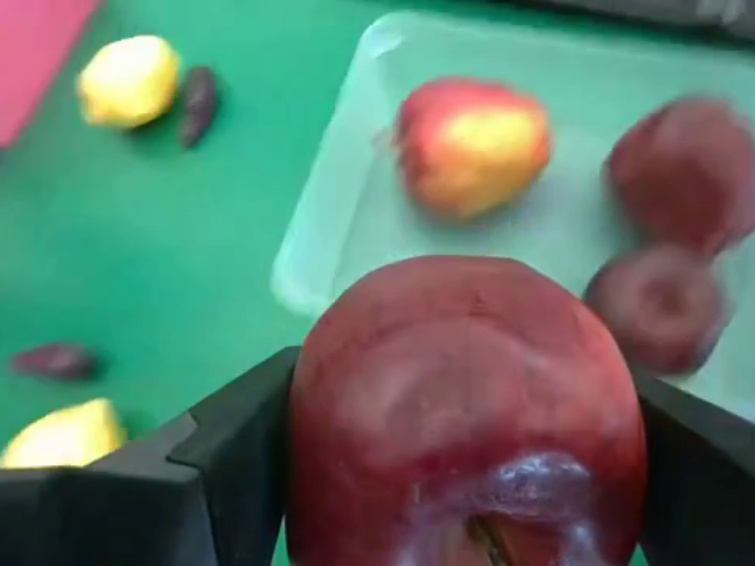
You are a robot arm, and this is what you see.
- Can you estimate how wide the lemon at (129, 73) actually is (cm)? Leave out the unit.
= 6.7
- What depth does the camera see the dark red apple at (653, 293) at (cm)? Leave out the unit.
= 23.0
